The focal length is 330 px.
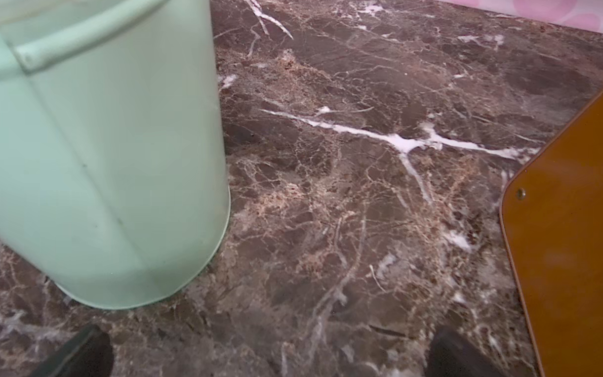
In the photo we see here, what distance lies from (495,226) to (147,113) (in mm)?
200

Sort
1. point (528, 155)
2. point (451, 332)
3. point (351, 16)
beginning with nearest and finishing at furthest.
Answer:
point (451, 332) < point (528, 155) < point (351, 16)

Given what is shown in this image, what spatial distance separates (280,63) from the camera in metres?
0.265

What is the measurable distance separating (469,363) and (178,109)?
0.095m

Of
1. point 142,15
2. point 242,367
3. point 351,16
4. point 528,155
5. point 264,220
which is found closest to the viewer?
point 142,15

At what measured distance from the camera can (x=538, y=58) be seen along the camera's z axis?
0.985ft

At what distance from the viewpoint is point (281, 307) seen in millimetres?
170

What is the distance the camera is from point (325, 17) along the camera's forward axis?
30.6 centimetres

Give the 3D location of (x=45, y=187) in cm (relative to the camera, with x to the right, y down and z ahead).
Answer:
(-6.2, 0.0, 7.5)

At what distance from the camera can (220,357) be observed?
0.507ft

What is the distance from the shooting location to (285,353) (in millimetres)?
160

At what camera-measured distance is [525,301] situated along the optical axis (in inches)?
7.15

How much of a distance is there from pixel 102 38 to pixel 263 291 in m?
0.137

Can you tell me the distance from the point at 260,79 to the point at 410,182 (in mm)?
130

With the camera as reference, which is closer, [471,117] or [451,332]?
[451,332]

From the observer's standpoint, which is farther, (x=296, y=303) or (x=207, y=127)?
(x=296, y=303)

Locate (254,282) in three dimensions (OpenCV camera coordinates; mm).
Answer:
(-25, 44, 174)

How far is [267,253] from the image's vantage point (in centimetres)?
18.3

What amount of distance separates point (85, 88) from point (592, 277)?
18.6 centimetres

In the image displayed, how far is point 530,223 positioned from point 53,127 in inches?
8.10

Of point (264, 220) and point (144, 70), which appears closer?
point (144, 70)

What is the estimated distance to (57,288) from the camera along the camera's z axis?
15.8 cm

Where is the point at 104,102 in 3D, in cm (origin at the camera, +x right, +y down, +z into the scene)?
(-4.4, -1.8, 6.9)
